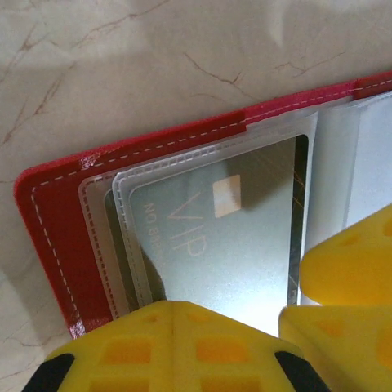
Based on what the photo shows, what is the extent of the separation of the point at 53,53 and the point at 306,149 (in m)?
0.073

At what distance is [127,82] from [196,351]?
0.060 metres

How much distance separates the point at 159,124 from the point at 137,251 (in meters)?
0.033

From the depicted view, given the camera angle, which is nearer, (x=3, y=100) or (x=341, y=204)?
(x=3, y=100)

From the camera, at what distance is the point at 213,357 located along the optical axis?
7.2 centimetres

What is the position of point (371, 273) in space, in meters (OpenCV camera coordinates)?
(0.046, 0.020, 0.087)

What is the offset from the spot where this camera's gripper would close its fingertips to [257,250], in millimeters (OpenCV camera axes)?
(26, -18, 10)

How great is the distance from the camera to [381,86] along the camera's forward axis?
10.9 cm

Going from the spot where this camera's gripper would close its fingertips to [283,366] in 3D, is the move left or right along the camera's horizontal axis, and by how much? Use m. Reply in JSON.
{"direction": "right", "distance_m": 0.023}

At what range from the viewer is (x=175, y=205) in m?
0.082

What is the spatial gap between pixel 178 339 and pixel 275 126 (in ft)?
0.198

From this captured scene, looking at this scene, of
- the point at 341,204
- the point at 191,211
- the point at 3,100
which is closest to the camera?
the point at 3,100

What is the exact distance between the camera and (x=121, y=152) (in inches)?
2.90

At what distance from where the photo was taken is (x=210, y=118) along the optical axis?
0.279 feet

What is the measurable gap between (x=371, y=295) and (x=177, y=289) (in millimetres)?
53

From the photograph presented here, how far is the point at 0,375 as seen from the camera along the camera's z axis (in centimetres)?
8.4

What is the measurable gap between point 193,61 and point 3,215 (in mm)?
57

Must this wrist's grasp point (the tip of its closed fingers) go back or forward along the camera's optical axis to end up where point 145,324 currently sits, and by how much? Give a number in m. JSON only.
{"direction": "back", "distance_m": 0.018}

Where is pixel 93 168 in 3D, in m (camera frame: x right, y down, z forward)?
(-0.023, -0.006, 0.072)

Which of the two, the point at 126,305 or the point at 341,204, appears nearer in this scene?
the point at 126,305

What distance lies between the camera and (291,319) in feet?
0.241

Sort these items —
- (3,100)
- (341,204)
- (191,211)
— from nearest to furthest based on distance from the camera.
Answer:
(3,100) → (191,211) → (341,204)

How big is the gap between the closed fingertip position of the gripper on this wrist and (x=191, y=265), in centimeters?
1.7

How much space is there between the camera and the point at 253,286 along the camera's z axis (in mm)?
108

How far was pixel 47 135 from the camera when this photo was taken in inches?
2.65

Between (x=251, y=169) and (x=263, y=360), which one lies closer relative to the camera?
(x=263, y=360)

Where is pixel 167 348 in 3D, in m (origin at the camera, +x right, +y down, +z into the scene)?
(-0.006, 0.031, 0.065)
